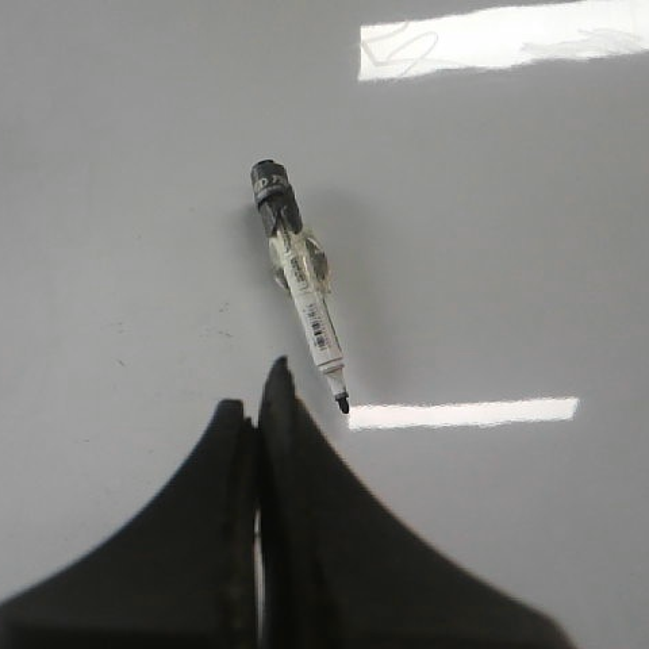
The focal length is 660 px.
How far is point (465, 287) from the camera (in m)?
0.356
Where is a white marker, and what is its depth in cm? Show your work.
Position in the image: (299, 262)
Opposite edges: (273, 162), (334, 398)
Size in pixels = sqrt((334 - 273)^2 + (398 - 162)^2) = 244 px
True size: about 12.7 cm
Depth = focal length * true size / size in pixels = 660 * 12.7 / 244 = 34.4 cm
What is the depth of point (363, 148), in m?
0.379
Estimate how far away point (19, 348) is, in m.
0.364
